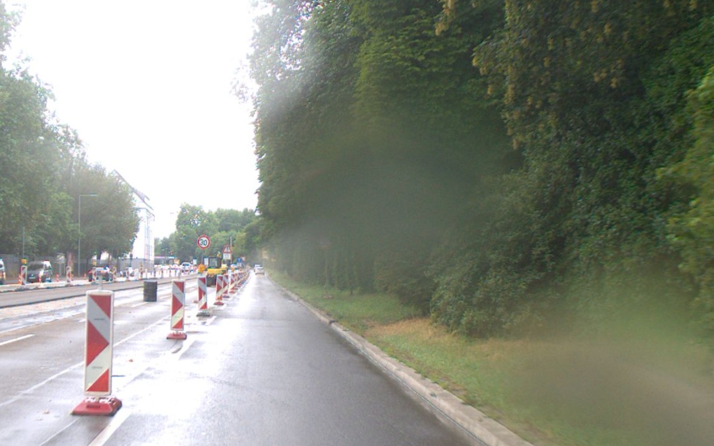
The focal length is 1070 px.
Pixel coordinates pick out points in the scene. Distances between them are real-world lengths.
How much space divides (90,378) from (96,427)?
207 centimetres

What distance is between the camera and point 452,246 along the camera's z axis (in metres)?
21.4

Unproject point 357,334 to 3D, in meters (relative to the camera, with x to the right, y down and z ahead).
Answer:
(0.01, 2.36, 23.58)

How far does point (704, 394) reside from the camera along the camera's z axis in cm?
1092

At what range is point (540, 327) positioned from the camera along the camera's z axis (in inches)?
823

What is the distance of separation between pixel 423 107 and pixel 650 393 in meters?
15.5

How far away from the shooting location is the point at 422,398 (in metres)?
12.5

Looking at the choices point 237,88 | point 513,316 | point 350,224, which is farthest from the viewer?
point 350,224

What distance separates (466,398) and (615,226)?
772 centimetres

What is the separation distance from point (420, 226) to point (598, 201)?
7512mm

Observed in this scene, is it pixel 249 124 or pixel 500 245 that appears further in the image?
pixel 249 124

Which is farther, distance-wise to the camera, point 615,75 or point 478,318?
point 478,318

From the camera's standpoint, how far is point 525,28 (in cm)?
1840

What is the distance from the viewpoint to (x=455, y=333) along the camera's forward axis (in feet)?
65.8

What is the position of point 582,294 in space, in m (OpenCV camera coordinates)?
(4.11, 1.25, 19.85)

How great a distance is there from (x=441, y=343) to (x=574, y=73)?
6197mm

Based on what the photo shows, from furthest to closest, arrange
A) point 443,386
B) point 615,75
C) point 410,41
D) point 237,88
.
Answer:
1. point 237,88
2. point 410,41
3. point 615,75
4. point 443,386

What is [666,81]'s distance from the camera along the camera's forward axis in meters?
17.0

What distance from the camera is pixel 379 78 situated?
2600cm

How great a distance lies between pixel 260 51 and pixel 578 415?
38.9 meters

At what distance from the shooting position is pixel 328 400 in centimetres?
1213

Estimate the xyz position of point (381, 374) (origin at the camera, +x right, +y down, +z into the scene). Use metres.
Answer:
(0.35, 2.10, 15.56)

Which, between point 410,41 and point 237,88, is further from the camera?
point 237,88
